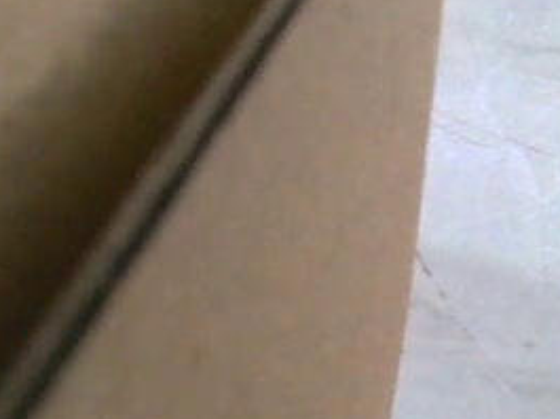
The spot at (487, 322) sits 206 millimeters from the camera.
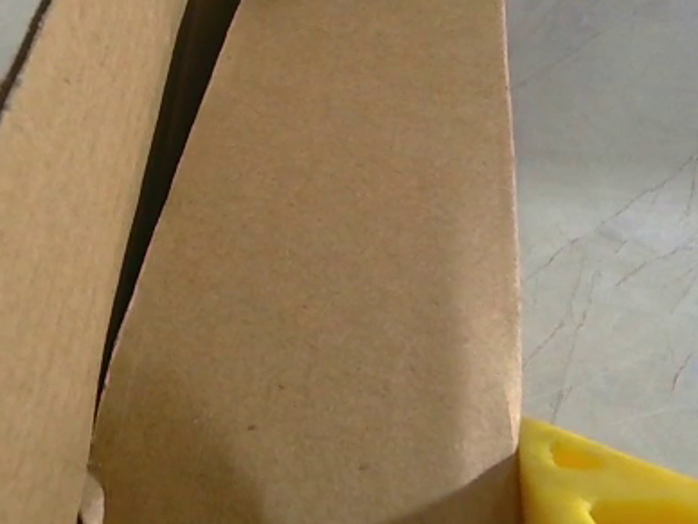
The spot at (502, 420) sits 81 millimeters from the camera.
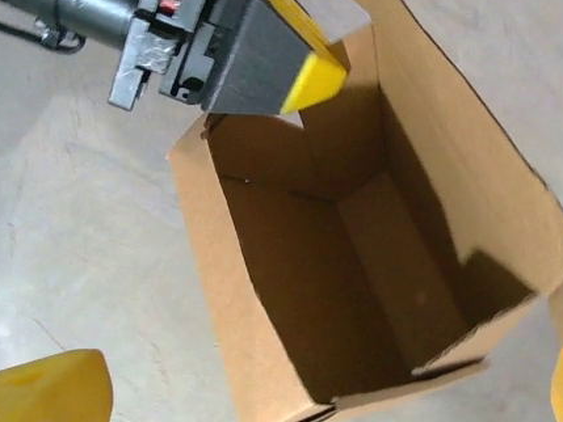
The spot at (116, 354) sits 332 millimeters from the camera.
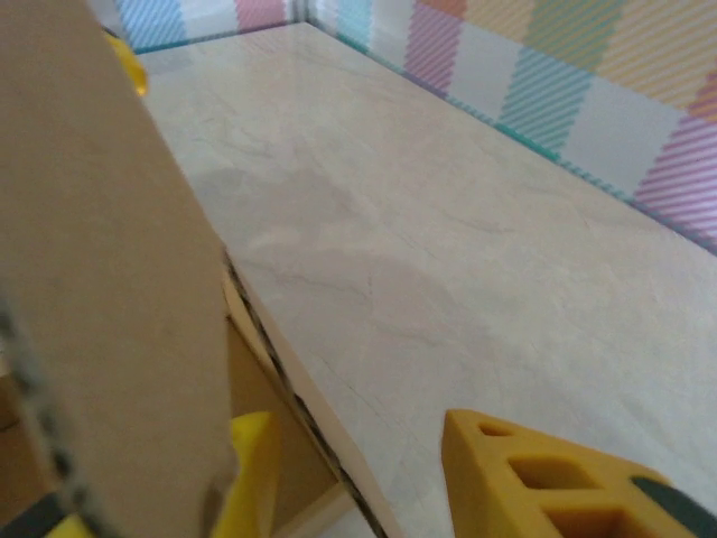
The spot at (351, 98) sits 533 millimeters from the camera.
